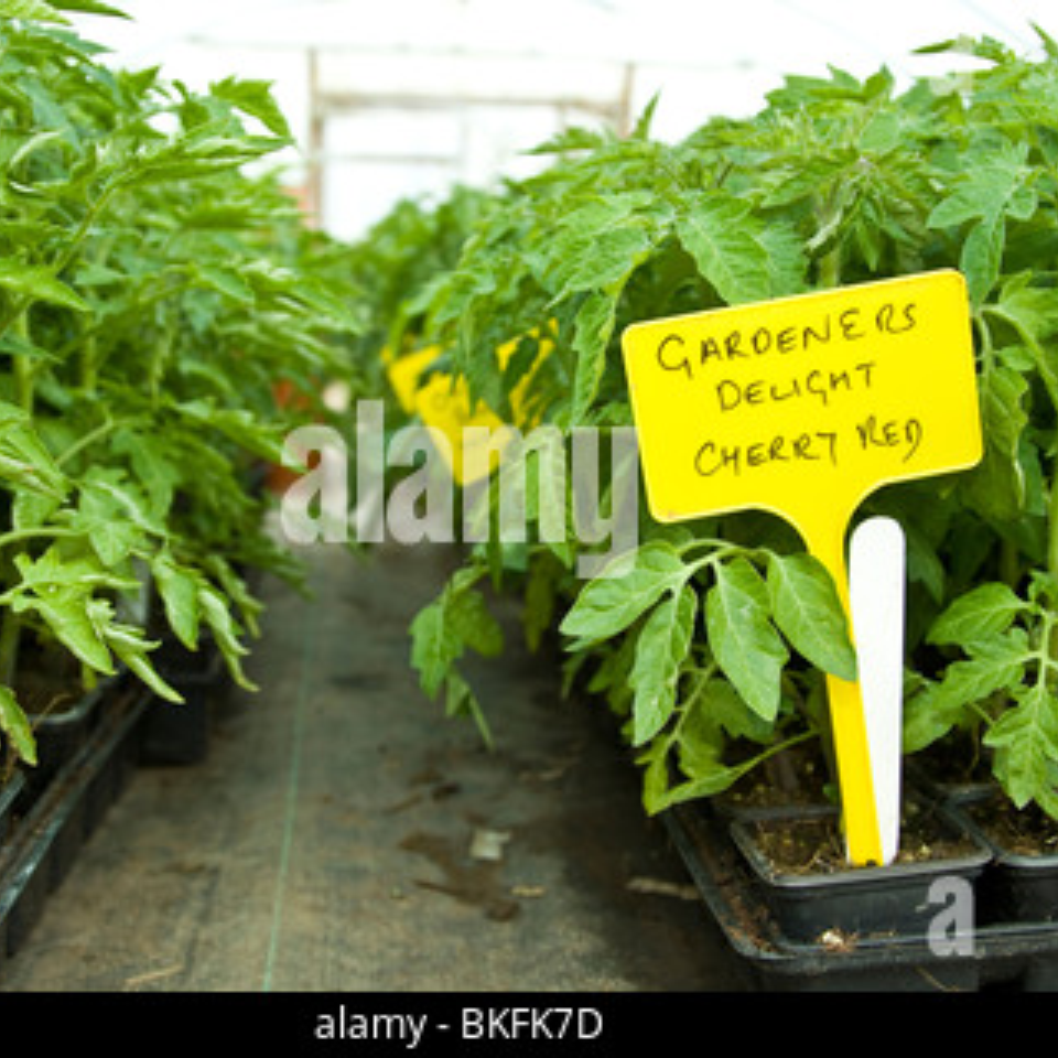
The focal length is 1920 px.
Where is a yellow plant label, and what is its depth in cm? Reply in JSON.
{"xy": [808, 431], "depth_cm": 62.9}
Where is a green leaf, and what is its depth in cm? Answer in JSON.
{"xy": [745, 636], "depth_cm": 59.4}
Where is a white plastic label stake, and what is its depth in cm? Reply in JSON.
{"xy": [881, 662], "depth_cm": 63.7}
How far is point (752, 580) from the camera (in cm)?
60.8
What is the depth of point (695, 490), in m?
0.627
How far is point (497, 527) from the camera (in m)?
0.703
